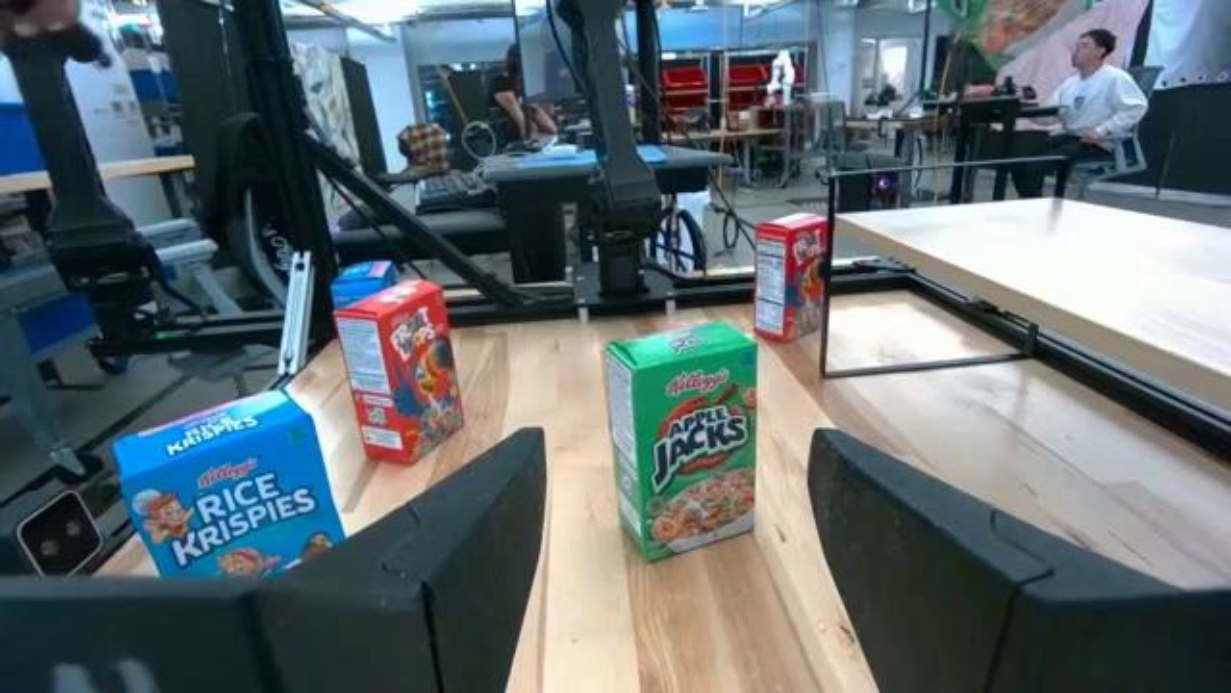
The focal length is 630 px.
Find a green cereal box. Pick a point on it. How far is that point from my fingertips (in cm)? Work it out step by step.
Where the fingertips would meet: at (684, 458), depth ≈ 10.9 cm
Green cereal box: at (681, 374), depth ≈ 31.7 cm
Forward = object depth − fingertip depth = 31.7 − 10.9 = 20.8 cm
Right of the fingertips ≈ 1.9 cm
Down from the fingertips ≈ -0.7 cm
Total distance = √(forward² + right² + down²) = √(20.8² + 1.9² + (-0.7)²) = 20.9 cm
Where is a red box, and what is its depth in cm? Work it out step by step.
Position in the image: (395, 343)
Edge pixels: (385, 289), (419, 457)
Size in pixels = √((419 − 385)² + (457 − 289)²) = 171 px
True size ≈ 12.7 cm
Depth = focal length × true size ÷ size in pixels = 630 × 12.7 ÷ 171 = 46.8 cm
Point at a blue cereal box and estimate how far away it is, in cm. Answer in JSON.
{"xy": [227, 499], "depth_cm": 26.8}
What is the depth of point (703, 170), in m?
1.19
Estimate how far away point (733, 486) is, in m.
0.36
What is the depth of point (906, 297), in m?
0.77
